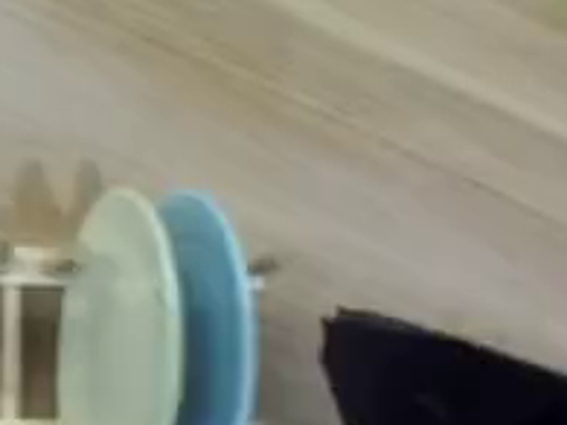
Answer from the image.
[request] Which is the far one, the teal plate @ (x=204, y=353) or the dish rack @ (x=15, y=365)?
[reply] dish rack
[request] What is the distance between the dish rack @ (x=15, y=365) and the teal plate @ (x=204, y=353), measured point to point? (Unit: cm) Roughly is fine. Number only.
[reply] 10
[request] Estimate depth: the point at (x=15, y=312). (Unit: cm) Roughly is fine. Number only.
[reply] 40
[request] depth from camera for the point at (x=280, y=385)
(Unit: cm) Roughly is fine. Number only.
[reply] 45
[request] Give me the range from the camera to the pale yellow plate @ (x=123, y=353). (Unit: cm) Roughly is fine. Number only.
[reply] 35
